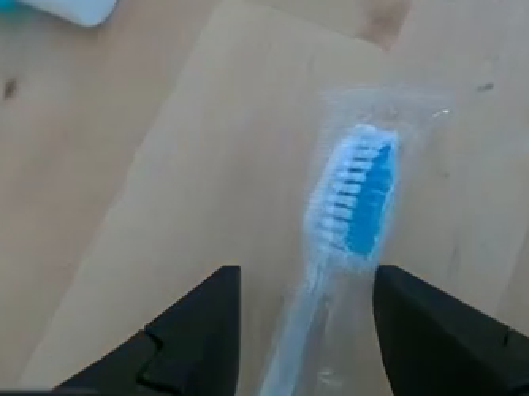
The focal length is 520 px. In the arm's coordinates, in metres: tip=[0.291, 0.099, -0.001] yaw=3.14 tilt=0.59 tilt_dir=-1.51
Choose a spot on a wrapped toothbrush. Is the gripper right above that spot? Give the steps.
Wrapped toothbrush: at (341, 246)
Going straight down, the gripper lands at: (303, 285)
Error right in the image ~ 0.007 m
Error up in the image ~ 0.007 m
Image right, in the arm's axes = (cos(yaw), sin(yaw)) = (cos(3.14), sin(3.14)) = (-1.000, 0.002)
Image up, in the arm's axes = (-sin(yaw), cos(yaw)) = (-0.002, -1.000)
Move = error right * image right + error up * image up = 0.007 * (-1.000, 0.002) + 0.007 * (-0.002, -1.000) = (-0.007, -0.007) m
New position = tip + move = (0.291, 0.099) + (-0.007, -0.007) = (0.284, 0.092) m
Distance to move = sqrt((-0.007)**2 + (-0.007)**2) = 0.010 m
Lined up (within 0.02 m)? 0.010 < 0.02, so yes
